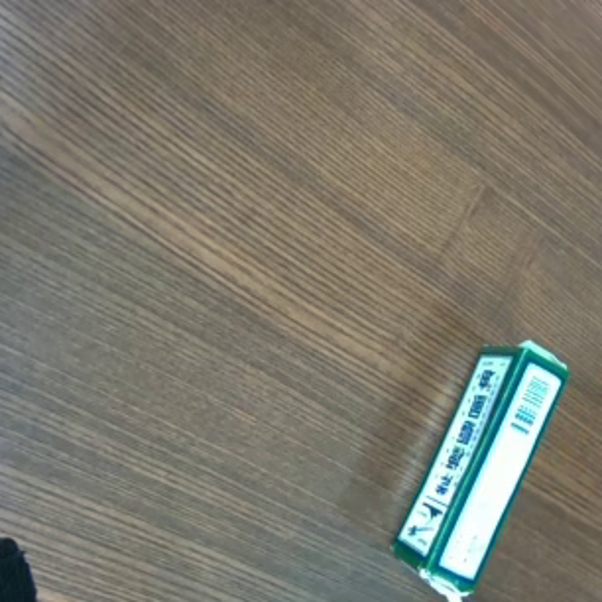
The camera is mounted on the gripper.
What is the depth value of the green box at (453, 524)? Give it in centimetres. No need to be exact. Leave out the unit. 24
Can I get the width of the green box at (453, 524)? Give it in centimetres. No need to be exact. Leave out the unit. 4
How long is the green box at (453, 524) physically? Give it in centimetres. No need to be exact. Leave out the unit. 10
